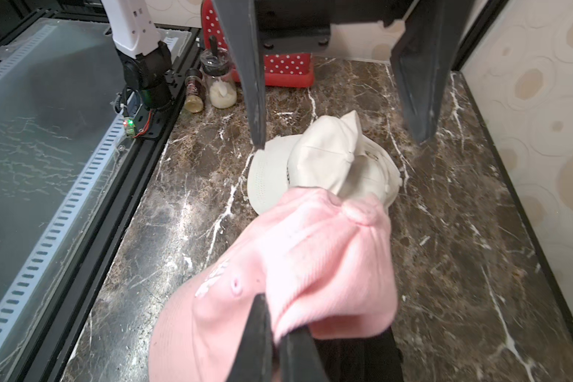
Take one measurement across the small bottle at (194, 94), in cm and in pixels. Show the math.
True span ≈ 11.0 cm
Endpoints: (194, 113), (195, 68)
Apparent span = √((195 − 194)² + (113 − 68)²) = 45 px
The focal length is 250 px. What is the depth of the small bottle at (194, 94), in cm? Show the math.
Depth = focal length × true span ÷ apparent span = 250 × 11.0 ÷ 45 = 61.1 cm
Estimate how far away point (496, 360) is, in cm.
34.5
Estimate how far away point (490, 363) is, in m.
0.343
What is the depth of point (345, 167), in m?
0.355
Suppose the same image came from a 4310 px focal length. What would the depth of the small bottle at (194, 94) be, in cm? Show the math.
Depth = focal length × true span ÷ apparent span = 4310 × 11.0 ÷ 45 = 1053.6 cm
